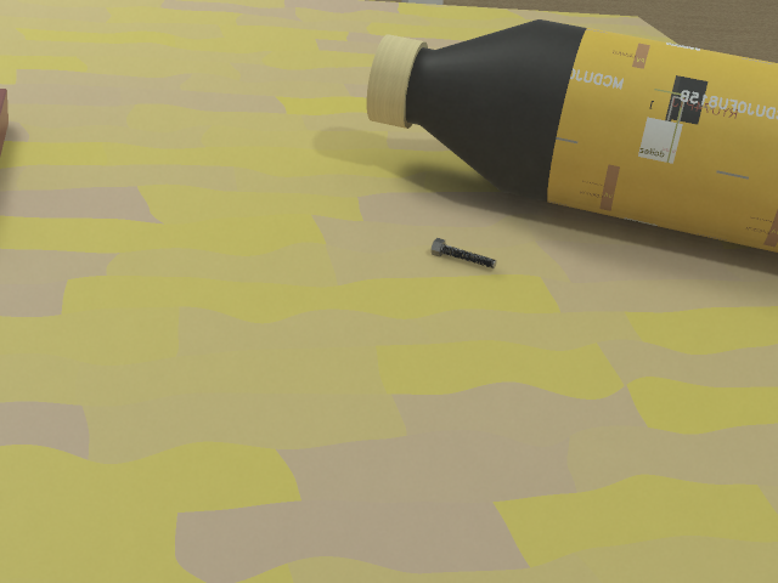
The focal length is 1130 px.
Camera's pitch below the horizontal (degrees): 28
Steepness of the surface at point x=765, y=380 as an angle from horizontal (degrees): 0
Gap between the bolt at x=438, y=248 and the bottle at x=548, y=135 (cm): 4
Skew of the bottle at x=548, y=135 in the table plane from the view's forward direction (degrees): 77
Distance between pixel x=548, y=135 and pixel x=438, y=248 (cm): 5
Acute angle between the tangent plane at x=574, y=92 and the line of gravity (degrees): 33
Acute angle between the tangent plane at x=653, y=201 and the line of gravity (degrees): 26
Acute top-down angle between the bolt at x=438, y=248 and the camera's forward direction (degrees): 69
